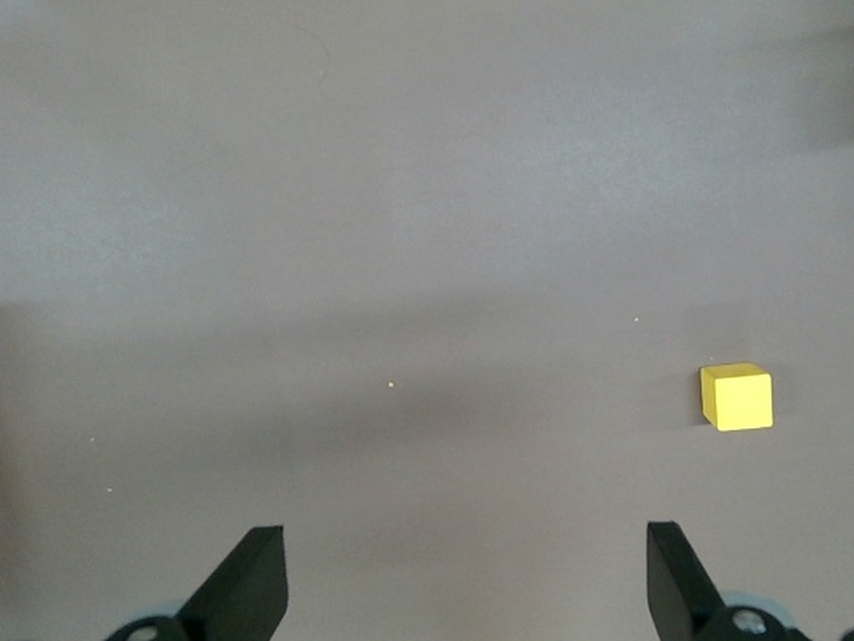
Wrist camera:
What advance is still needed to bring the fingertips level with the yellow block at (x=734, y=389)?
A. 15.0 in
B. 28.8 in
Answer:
A
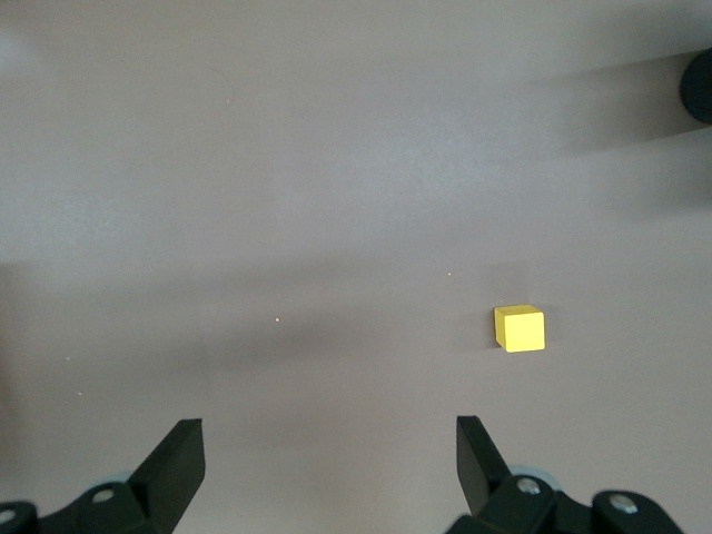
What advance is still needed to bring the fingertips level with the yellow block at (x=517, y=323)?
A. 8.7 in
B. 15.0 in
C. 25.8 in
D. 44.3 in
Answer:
B
